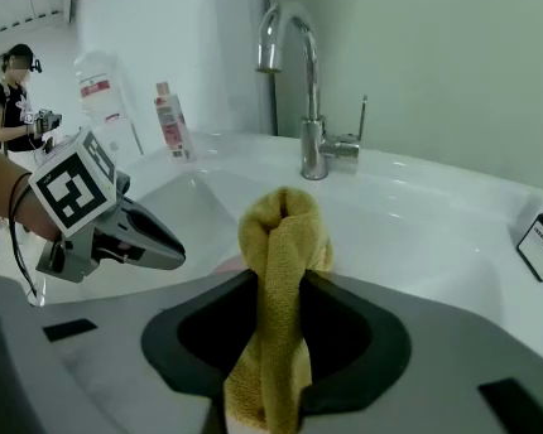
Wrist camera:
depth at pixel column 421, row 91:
11 inches
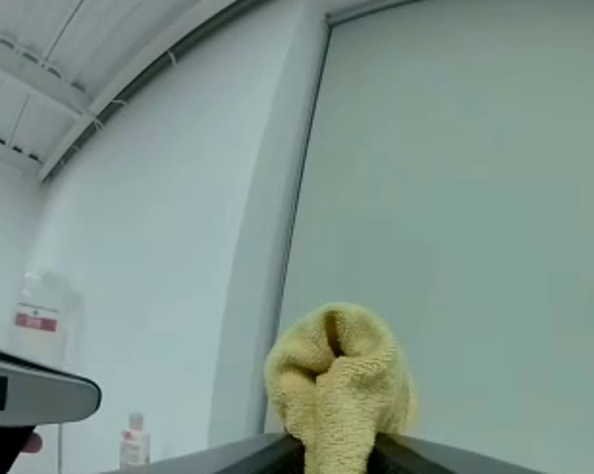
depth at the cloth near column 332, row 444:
3 inches
